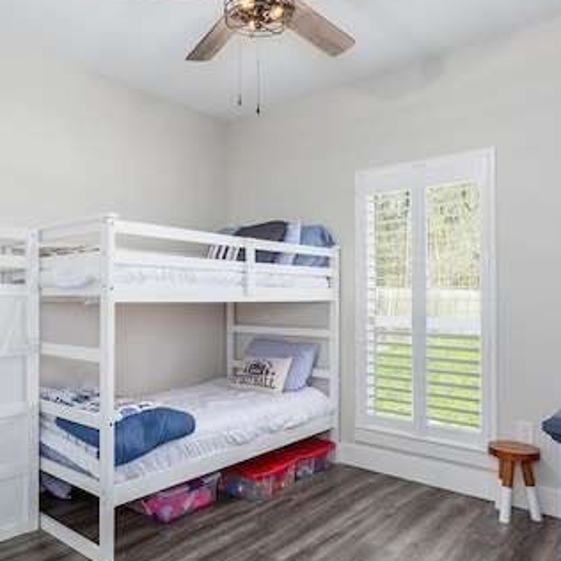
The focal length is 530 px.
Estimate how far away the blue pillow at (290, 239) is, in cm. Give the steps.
Endpoints: (297, 221), (283, 265)
True size ≈ 28.9 cm
Size in pixels = √((297 − 283)² + (265 − 221)²) = 46 px
Distance = focal length × true size ÷ size in pixels = 530 × 28.9 ÷ 46 = 333.0 cm
